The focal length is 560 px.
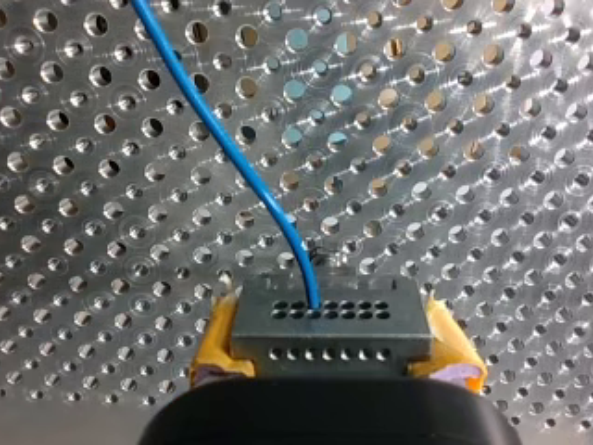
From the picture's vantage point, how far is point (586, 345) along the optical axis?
0.284 m

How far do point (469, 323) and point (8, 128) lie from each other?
0.234m

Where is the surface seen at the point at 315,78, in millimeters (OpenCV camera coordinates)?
(8, -60, 236)

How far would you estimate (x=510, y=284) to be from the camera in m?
0.271

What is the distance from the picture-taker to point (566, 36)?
22.5 cm

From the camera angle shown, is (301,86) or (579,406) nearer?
(301,86)

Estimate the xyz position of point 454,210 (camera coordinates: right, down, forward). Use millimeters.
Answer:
(74, -6, 257)

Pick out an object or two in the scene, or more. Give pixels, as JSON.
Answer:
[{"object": "blue cable", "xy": [225, 149]}, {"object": "grey connector", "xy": [332, 325]}]

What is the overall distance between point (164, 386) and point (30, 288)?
0.279 ft

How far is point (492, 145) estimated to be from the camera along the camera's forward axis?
0.800 feet

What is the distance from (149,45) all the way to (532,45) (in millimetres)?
157

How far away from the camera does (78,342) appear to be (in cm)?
29.3

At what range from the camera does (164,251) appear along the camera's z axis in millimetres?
271

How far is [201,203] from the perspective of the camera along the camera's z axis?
10.24 inches

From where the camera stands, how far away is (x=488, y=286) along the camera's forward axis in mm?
271

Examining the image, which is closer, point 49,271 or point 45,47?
point 45,47

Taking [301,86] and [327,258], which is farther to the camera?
[327,258]

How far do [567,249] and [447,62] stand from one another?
108 mm
